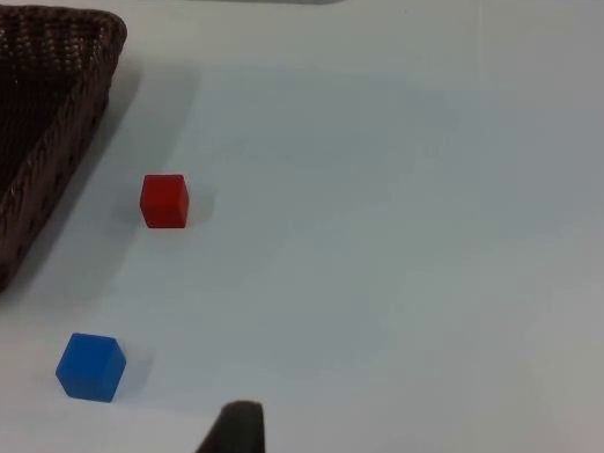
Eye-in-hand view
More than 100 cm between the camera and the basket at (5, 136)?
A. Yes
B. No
B.

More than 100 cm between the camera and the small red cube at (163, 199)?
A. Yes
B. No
B.

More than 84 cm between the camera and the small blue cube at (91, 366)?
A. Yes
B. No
B.

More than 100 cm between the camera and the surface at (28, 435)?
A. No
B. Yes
A.

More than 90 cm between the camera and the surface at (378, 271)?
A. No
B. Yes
A.

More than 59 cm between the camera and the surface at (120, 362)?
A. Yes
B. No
B.

